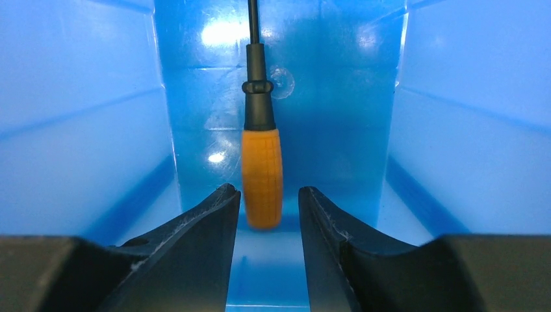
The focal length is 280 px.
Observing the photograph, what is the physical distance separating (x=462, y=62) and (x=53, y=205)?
14.2 centimetres

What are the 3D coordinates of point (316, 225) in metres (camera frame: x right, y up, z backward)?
(0.015, -0.025, -0.100)

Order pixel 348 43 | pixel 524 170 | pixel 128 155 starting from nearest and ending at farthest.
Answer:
pixel 524 170 → pixel 128 155 → pixel 348 43

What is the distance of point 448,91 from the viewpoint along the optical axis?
0.109 meters

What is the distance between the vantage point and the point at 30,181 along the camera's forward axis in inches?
2.97

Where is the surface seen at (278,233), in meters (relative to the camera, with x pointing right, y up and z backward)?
(0.003, -0.051, -0.183)

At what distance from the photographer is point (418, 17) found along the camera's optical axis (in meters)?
0.130

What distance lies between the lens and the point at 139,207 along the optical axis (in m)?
0.131

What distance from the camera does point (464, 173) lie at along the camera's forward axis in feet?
0.330

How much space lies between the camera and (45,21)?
0.080 m

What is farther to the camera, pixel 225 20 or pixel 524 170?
pixel 225 20

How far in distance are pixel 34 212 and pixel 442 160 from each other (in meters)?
0.140

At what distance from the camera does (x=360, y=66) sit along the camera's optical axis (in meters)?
0.148

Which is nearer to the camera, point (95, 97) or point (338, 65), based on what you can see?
point (95, 97)

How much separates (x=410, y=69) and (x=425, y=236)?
8.0cm

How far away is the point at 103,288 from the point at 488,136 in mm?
108

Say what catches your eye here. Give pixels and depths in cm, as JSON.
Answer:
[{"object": "bin", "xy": [78, 130], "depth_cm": 9.3}, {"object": "screwdriver", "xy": [262, 171], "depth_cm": 14.7}]

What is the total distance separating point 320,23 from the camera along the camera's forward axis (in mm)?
142
